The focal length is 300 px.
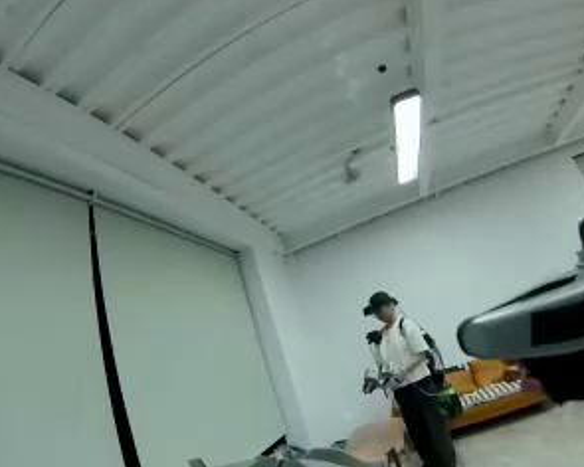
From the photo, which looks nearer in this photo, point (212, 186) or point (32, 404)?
point (32, 404)

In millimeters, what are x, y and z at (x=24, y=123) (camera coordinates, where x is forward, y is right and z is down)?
(1239, -1328, -648)

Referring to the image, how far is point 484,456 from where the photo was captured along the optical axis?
1.826 meters

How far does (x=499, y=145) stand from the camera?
3438 mm

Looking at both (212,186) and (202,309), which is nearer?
(202,309)

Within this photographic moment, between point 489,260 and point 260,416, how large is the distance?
3.215 m

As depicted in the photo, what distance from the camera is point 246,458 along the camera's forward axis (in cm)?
186.9

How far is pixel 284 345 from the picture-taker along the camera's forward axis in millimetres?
2974

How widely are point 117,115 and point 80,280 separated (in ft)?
3.538

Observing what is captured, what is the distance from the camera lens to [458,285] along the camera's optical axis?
3373mm

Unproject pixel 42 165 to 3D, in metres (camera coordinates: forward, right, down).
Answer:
(1.425, -1.376, -0.463)

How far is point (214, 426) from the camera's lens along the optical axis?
1.773 metres

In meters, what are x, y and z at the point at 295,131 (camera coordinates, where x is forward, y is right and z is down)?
(2.525, 0.035, -0.846)

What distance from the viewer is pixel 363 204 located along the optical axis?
3986mm

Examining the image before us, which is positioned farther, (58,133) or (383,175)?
(383,175)

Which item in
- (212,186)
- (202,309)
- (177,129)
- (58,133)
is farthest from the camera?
(212,186)

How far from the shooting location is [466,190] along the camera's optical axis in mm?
3726

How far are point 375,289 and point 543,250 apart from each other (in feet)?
7.233

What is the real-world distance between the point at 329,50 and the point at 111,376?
234.6 cm

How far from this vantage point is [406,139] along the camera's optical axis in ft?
7.566

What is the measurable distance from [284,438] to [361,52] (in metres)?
3.340

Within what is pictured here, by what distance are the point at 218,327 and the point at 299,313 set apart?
1.586 meters

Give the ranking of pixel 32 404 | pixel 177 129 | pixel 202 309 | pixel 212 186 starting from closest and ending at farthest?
pixel 32 404 < pixel 177 129 < pixel 202 309 < pixel 212 186
